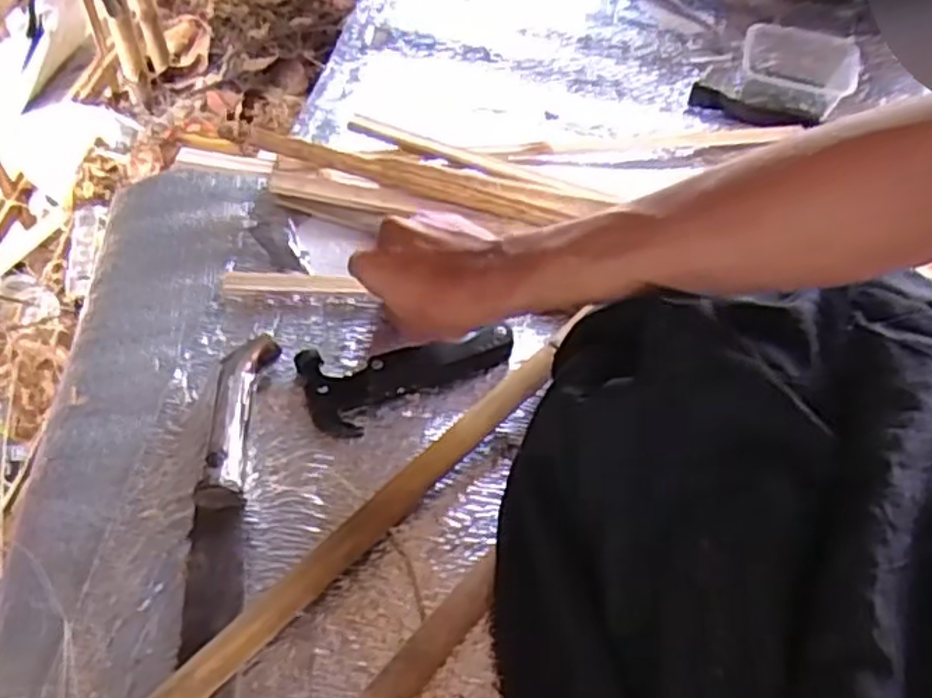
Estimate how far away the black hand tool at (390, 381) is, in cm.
57.5
